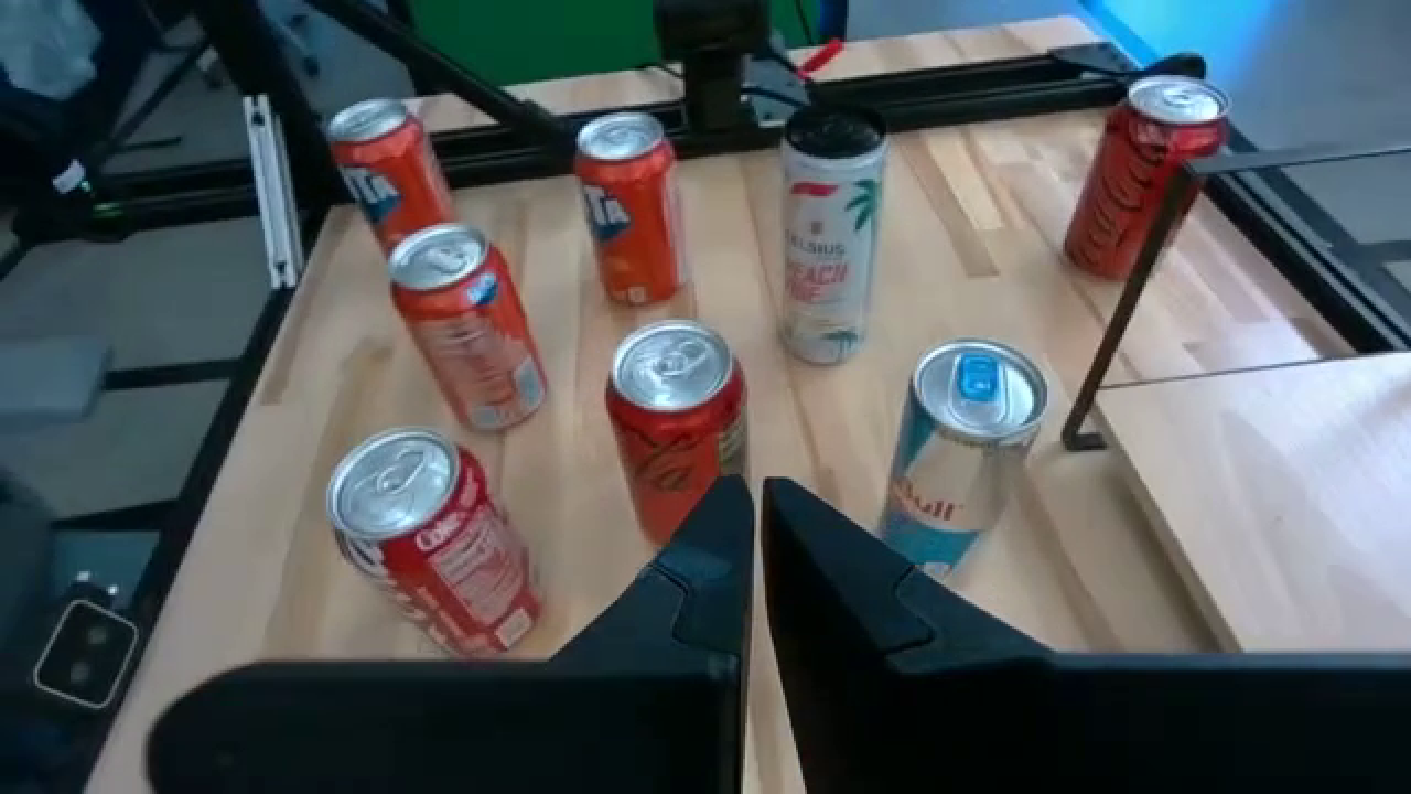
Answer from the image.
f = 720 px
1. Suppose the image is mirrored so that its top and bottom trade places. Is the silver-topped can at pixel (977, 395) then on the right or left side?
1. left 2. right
2
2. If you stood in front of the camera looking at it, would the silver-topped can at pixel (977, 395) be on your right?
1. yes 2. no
2
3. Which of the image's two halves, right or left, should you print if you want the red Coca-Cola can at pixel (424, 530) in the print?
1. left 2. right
1
